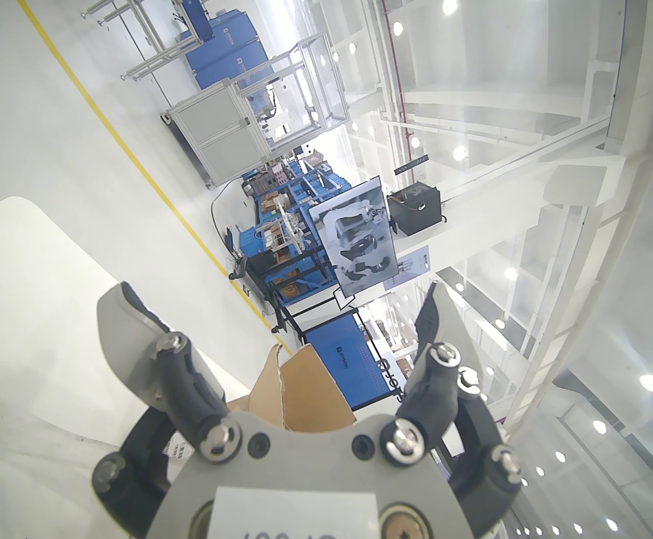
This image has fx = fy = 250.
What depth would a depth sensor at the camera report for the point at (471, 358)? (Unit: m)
~0.09 m
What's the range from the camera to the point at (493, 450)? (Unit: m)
~0.07 m
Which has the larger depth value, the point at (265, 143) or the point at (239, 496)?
the point at (265, 143)
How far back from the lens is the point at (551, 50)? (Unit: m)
~2.51 m
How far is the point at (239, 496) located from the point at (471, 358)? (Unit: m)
~0.09 m
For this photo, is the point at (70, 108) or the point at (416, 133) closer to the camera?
the point at (70, 108)
